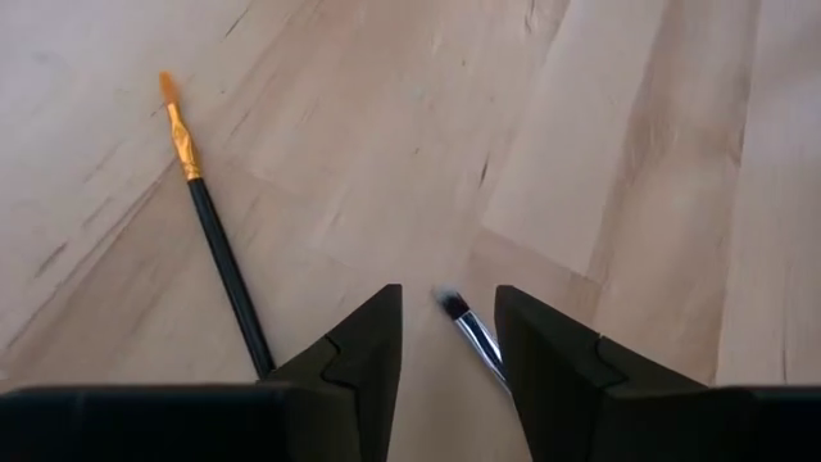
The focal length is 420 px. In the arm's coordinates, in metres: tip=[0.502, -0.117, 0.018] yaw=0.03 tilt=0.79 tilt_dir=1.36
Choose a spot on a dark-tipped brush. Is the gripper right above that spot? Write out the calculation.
Dark-tipped brush: pixel (473, 333)
Going straight down, the gripper lands at: (437, 318)
Error right in the picture ~ 0.011 m
Error up in the picture ~ -0.004 m
Picture right, in the arm's axes = (cos(yaw), sin(yaw)) = (cos(0.03), sin(0.03)) = (1.000, 0.030)
Picture up, in the arm's axes = (-sin(yaw), cos(yaw)) = (-0.030, 1.000)
Move = error right * picture right + error up * picture up = 0.011 * (1.000, 0.030) + (-0.004) * (-0.030, 1.000) = (0.011, -0.004) m
Target = tip + move = (0.502, -0.117) + (0.011, -0.004) = (0.513, -0.121) m
Distance to move = sqrt(0.011**2 + (-0.004)**2) = 0.012 m
Lined up (within 0.02 m)? 0.012 < 0.02, so yes
